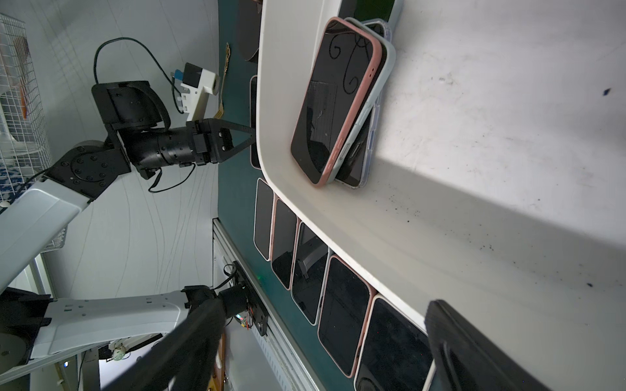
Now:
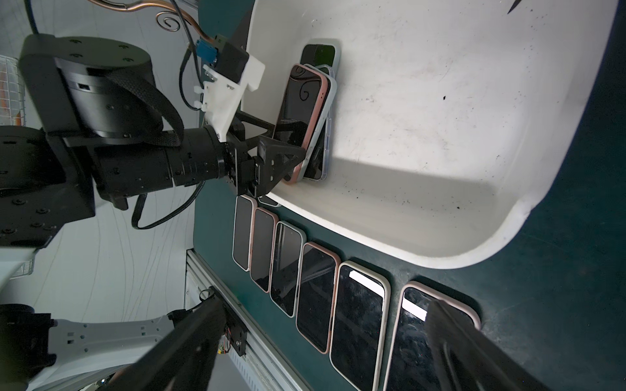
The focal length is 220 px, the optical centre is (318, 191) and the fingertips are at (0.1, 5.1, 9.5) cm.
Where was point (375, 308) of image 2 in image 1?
[418, 364]
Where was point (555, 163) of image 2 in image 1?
out of view
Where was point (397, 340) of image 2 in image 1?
out of view
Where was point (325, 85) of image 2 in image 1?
[378, 55]
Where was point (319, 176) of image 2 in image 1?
[356, 182]
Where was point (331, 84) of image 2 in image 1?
[388, 54]
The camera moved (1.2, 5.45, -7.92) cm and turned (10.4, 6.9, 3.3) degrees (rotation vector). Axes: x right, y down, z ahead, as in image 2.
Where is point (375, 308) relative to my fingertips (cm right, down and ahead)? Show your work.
Same point in image 1: (418, 364)
Lens distortion: small
Corrected for the turn = (418, 364) rotated by (-10.4, -6.9, -3.3) degrees = (414, 421)
Shift in y = 421 - 308 = 113 px
Pixels from centre = 421 - 191 = 230 px
Depth = (focal length * move down - pixels from centre * move ahead) / shift = (220 * 5.45 - 230 * (-7.92)) / 113 = (1199 - (-1821.6)) / 113 = 3020.6 / 113 = 26.7 cm
Right of the camera: about 6.9 cm
Down from the camera: about 13.4 cm
From the fingertips = (right, down, depth) - fingertips = (6.9, 13.4, 26.7) - (0.1, 5.1, 9.5) = (6.8, 8.3, 17.2) cm
Would the fingertips close on that exact spot? no
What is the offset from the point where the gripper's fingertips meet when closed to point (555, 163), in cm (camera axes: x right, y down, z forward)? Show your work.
Same point in image 1: out of view, so can't triangulate
Estimated depth: about 12.6 cm
Right of the camera: about 13.6 cm
Down from the camera: about -1.4 cm
From the fingertips = (right, down, depth) - fingertips = (13.6, -1.4, 12.6) - (0.1, 5.1, 9.5) = (13.5, -6.5, 3.1) cm
Would the fingertips close on that exact spot? no
